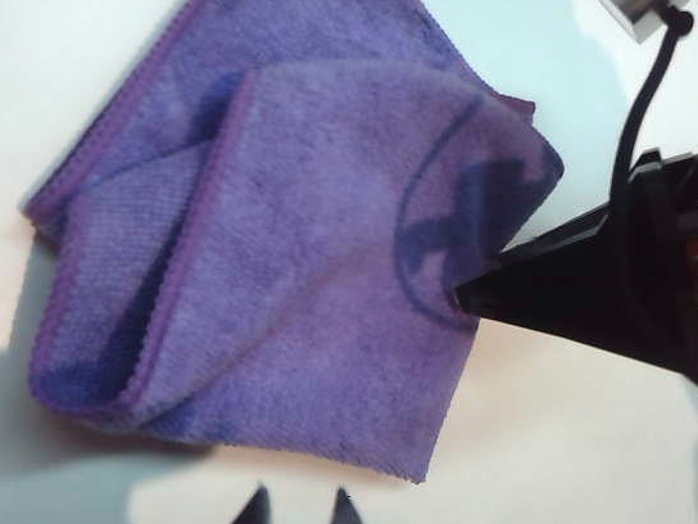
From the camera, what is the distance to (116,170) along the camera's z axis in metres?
0.159

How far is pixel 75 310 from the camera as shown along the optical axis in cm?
14.7

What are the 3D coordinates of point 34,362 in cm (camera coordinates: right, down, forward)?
(-7.7, 2.5, 14.4)

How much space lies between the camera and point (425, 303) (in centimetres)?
21.6

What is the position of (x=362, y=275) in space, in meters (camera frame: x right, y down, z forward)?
(0.005, 0.005, 0.199)

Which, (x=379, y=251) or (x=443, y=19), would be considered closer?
(x=379, y=251)

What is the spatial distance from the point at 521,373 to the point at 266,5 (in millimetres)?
189

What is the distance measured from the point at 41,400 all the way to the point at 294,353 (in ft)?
0.234

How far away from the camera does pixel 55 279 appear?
0.146 metres

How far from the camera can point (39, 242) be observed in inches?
6.17

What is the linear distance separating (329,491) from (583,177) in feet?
0.660

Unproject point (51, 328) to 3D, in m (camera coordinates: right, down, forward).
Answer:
(-0.073, 0.016, 0.145)

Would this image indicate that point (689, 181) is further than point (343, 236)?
No

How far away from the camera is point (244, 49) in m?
0.185

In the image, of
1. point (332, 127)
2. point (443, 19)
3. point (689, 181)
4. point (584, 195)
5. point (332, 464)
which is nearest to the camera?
point (689, 181)

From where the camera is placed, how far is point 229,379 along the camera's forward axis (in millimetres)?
168

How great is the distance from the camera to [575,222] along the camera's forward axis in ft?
0.760

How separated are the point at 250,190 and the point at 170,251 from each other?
0.027 m

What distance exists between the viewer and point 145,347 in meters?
0.140

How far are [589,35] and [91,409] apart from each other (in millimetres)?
291

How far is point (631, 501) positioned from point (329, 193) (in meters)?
0.269

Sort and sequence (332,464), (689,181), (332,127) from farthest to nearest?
(332,464) → (332,127) → (689,181)

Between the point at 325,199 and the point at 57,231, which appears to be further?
the point at 325,199
